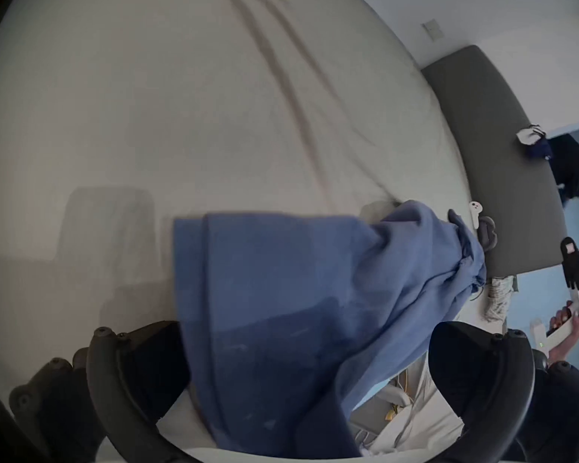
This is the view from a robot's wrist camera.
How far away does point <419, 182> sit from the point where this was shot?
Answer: 11.1 in.
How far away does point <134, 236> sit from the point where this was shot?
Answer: 3.0 in.
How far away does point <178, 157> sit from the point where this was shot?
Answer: 3.6 in.
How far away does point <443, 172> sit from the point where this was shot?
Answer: 16.7 in.
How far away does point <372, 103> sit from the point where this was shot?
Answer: 9.1 in.
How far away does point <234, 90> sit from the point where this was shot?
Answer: 4.5 in.
